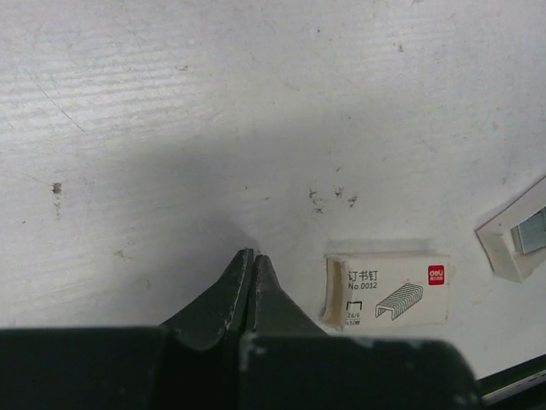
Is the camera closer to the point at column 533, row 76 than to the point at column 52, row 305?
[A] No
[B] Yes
[A]
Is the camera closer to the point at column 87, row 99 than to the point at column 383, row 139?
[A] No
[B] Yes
[B]
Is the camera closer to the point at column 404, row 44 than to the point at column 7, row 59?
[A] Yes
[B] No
[B]
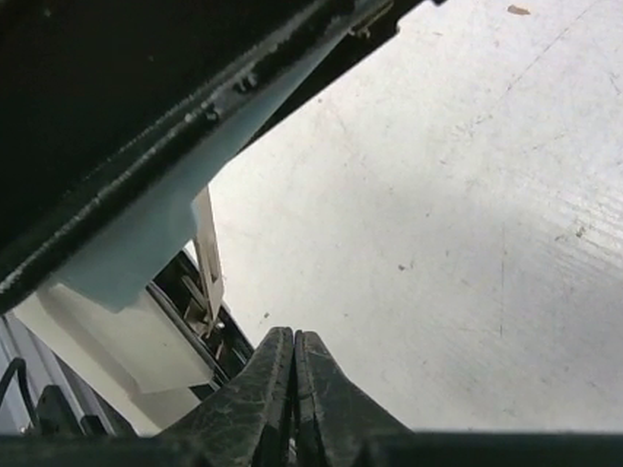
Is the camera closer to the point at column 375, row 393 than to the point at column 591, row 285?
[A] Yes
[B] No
[B]
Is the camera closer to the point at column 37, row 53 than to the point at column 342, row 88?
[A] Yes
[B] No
[A]
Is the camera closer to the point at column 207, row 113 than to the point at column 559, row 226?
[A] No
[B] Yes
[B]
